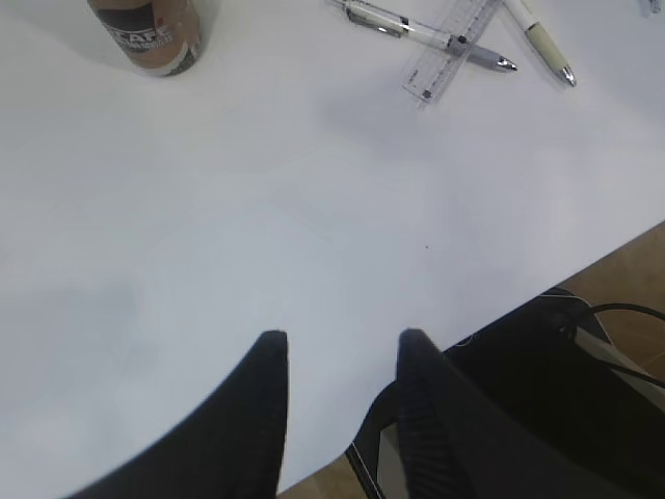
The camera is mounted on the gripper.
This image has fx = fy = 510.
Question: I'm trying to aim at the ruler at pixel (468,20) — tell me the sideways and up/down shift.
[A] 9.8 centimeters left; 8.3 centimeters down
[B] 9.8 centimeters right; 8.3 centimeters up
[C] 9.8 centimeters right; 8.3 centimeters down
[D] 9.8 centimeters left; 8.3 centimeters up
Answer: B

Question: how far ahead along the gripper direction is the ruler at pixel (468,20)
[A] 53.4 centimeters
[B] 32.2 centimeters
Answer: B

